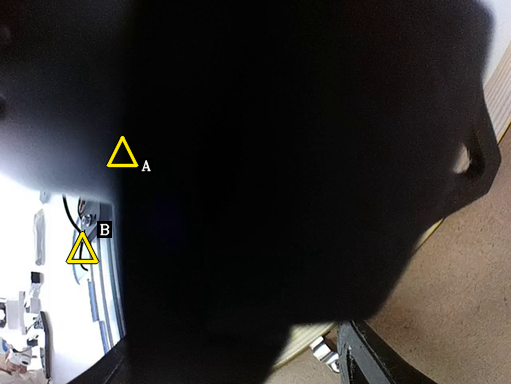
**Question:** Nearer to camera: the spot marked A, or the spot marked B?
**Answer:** The spot marked A.

